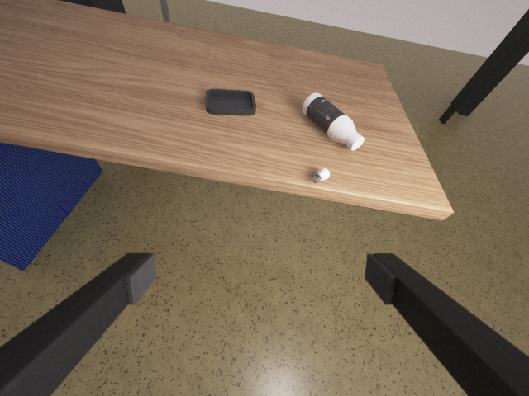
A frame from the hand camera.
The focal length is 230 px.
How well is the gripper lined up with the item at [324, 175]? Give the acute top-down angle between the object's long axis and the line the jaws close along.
43 degrees

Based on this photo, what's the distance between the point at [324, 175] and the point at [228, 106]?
26.5 centimetres

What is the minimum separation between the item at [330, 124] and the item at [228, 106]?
9.9 centimetres

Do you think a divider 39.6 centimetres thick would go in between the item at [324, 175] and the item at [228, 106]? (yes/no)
no

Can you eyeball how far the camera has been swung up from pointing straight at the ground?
38 degrees

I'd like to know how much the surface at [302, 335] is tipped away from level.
0 degrees

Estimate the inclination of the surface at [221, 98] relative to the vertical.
88 degrees

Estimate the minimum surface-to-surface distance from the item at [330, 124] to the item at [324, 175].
8.1 centimetres

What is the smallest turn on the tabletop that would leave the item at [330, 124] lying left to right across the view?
59 degrees

